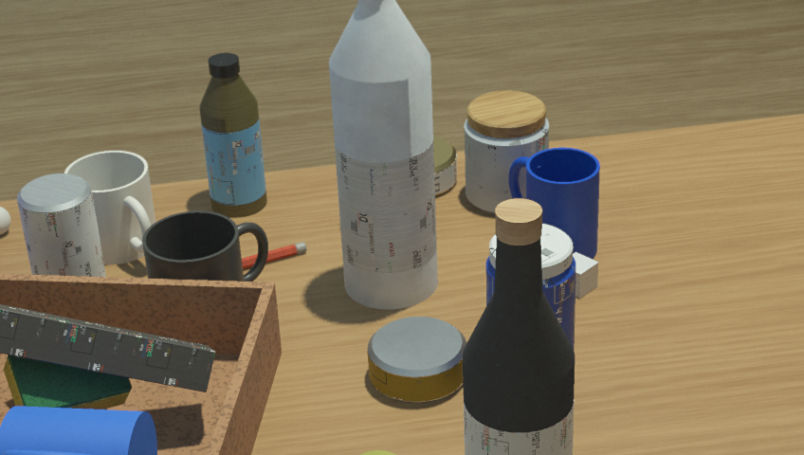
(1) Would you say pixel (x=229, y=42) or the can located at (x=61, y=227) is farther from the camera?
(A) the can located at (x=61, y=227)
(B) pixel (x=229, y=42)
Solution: B
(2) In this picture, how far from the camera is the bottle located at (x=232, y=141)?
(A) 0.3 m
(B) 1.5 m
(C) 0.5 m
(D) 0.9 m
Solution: B
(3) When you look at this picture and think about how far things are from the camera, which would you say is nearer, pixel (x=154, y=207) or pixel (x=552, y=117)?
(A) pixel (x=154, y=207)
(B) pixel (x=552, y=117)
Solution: A
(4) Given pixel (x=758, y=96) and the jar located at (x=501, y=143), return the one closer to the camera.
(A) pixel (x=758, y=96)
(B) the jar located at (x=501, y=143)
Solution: B
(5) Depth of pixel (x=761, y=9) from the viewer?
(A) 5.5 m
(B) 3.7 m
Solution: B
